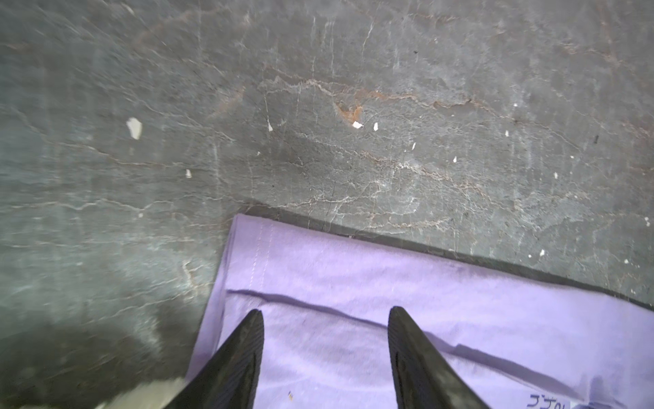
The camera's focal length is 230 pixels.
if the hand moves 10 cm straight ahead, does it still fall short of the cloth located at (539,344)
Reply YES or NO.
NO

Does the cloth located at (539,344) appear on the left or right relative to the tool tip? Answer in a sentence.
To reach the cloth located at (539,344), the hand has to go right.

